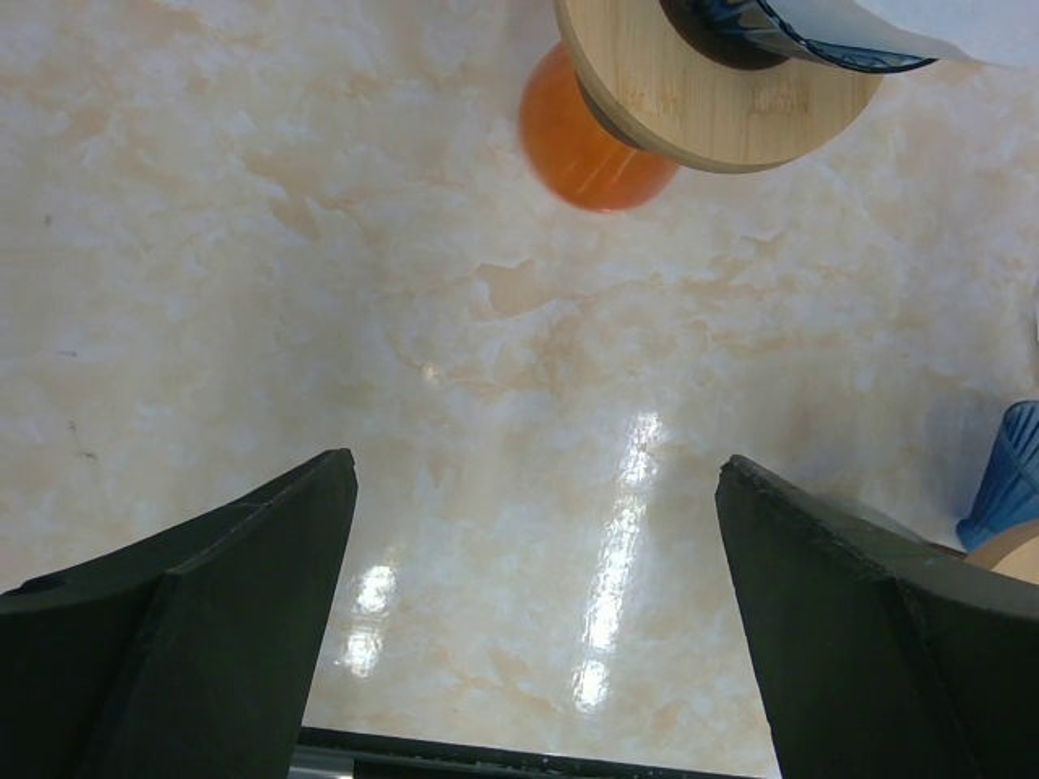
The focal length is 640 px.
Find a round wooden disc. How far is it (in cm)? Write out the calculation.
Location: (716, 117)
Endpoints: (567, 47), (831, 137)
Apparent size = √((831 - 567)² + (137 - 47)²) = 279 px
Actual size ≈ 9.2 cm
Depth = focal length · actual size / apparent size = 640 · 9.2 / 279 = 21.1 cm
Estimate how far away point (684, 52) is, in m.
0.197
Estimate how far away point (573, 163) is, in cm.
32.1
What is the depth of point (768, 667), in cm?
11.6
